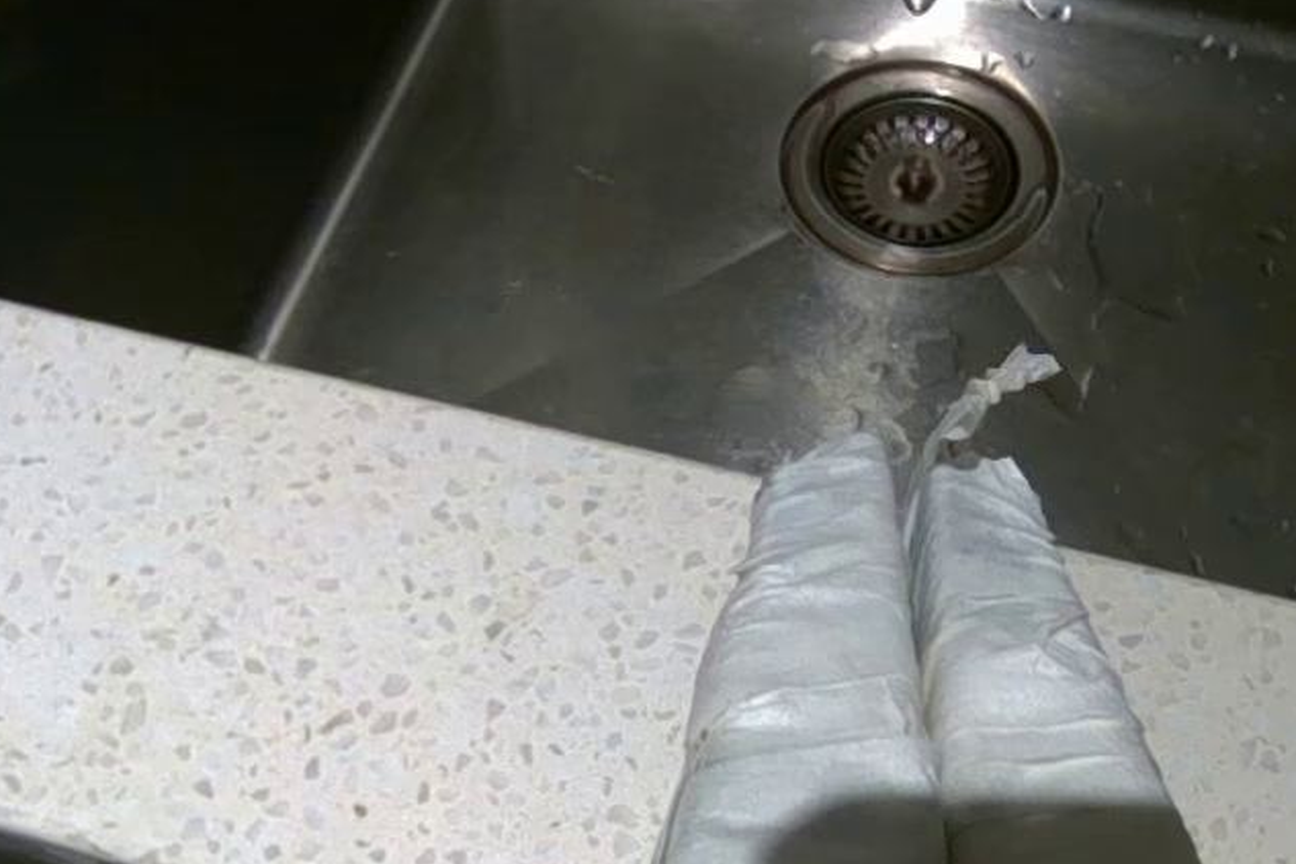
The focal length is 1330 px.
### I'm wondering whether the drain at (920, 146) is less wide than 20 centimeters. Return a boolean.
True

